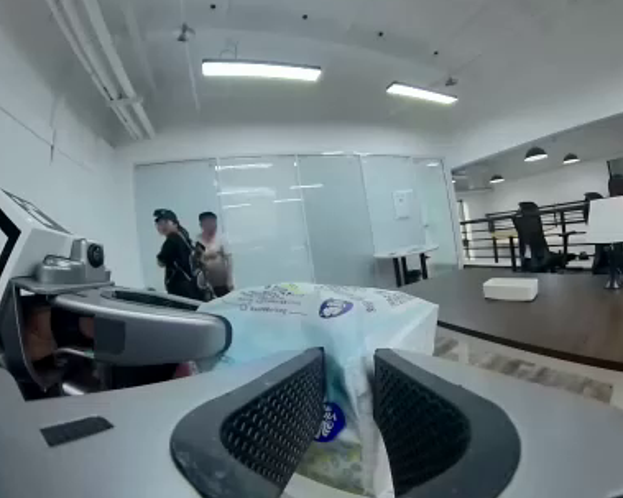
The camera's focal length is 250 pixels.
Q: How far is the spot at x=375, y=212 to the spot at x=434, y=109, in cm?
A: About 276.0 cm.
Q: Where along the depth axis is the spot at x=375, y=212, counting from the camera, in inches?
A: About 151.1 in.
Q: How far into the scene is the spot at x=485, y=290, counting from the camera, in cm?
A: About 91.8 cm.
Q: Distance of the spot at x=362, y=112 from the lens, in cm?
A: About 374.5 cm.
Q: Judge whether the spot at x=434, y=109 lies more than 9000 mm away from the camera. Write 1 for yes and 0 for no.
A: 0
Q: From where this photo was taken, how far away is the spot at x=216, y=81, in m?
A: About 2.801 m.
